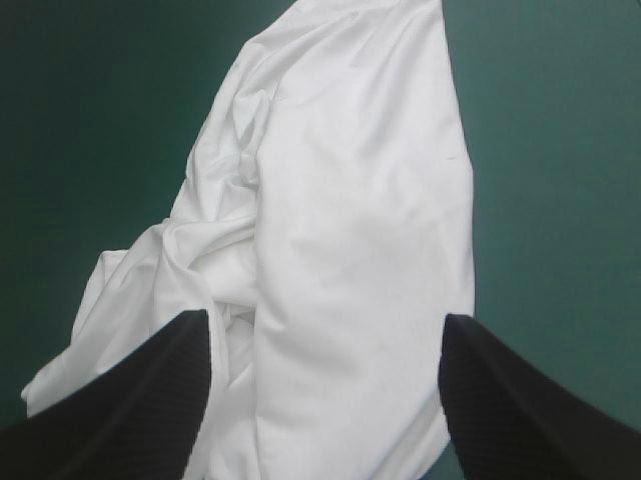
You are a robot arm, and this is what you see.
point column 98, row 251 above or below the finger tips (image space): Above.
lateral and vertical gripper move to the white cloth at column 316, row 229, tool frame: Left: 0.1 inches and down: 2.0 inches.
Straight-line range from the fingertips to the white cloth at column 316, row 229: 8.1 inches.
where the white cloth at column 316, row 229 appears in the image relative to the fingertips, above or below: Above.
